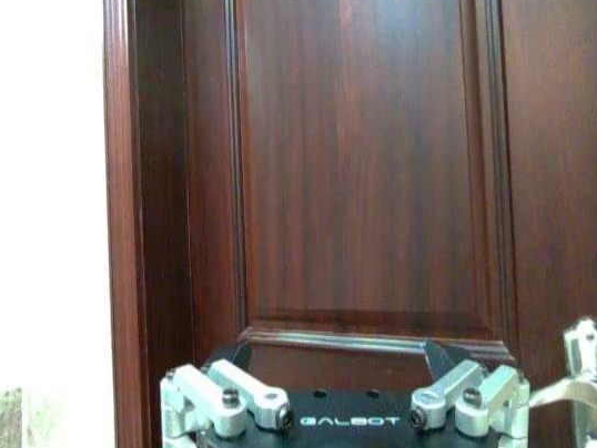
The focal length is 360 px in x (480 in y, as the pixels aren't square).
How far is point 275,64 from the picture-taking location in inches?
24.13

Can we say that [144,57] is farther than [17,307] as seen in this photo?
No

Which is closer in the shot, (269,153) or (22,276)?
(269,153)

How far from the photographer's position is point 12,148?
0.89 meters

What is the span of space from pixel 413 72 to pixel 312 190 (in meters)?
0.20

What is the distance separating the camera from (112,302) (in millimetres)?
648

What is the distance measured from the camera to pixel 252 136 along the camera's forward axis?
637 millimetres

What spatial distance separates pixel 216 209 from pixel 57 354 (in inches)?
17.61

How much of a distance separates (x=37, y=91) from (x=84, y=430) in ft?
1.98

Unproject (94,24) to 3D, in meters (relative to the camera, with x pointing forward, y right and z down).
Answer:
(0.764, -0.416, -0.306)

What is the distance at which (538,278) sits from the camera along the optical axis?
1.313 ft

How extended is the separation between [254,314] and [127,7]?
46.2 centimetres

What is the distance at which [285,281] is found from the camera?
596 millimetres

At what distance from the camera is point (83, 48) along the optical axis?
31.07 inches

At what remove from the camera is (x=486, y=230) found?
434mm

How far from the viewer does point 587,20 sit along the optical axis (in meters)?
0.38

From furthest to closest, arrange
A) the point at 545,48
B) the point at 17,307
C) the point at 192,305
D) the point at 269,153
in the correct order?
the point at 17,307 → the point at 192,305 → the point at 269,153 → the point at 545,48

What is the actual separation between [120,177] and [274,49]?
1.035 ft

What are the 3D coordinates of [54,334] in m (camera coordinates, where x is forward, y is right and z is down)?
(0.804, -0.525, 0.179)

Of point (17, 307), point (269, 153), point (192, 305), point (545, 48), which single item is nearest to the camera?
point (545, 48)

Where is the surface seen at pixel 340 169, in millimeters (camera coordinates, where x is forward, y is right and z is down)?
(545, 64, -63)

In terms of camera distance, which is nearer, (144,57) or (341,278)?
(341,278)

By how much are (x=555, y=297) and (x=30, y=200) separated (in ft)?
3.46
